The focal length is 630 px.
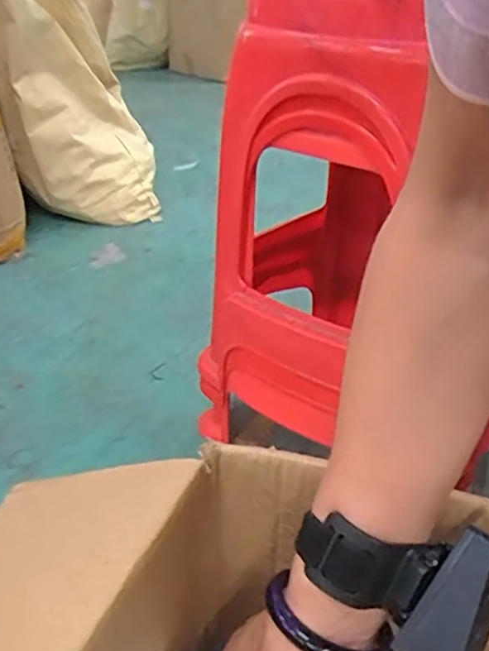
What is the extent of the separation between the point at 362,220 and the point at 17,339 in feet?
2.017

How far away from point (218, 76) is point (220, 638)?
2539 mm

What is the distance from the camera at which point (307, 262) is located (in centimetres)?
92.9

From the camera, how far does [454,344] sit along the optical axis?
0.272 m

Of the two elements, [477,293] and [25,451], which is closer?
[477,293]

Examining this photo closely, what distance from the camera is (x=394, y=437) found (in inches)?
11.00

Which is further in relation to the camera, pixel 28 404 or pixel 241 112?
pixel 28 404

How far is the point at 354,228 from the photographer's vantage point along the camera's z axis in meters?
0.945

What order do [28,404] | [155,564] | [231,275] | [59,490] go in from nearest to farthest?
[155,564] < [59,490] < [231,275] < [28,404]

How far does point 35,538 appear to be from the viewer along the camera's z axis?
392mm

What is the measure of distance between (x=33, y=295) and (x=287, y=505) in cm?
96.0

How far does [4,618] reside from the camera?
14.35 inches

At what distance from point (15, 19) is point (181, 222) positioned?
0.506 meters

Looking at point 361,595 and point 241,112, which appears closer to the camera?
point 361,595

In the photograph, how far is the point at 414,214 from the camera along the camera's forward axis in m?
0.279

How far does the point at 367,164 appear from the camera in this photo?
0.548 metres

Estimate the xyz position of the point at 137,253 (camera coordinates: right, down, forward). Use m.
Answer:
(-0.225, -0.151, 1.354)

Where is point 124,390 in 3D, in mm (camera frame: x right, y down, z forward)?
(-183, 100, 961)

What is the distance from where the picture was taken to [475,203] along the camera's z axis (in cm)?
26.5

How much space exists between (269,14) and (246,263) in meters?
0.239

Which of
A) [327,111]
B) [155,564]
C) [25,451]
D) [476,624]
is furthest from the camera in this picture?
[25,451]

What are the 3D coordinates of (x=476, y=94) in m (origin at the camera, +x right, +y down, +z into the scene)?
(0.086, -0.085, 0.236)

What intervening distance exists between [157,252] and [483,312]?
3.731 feet
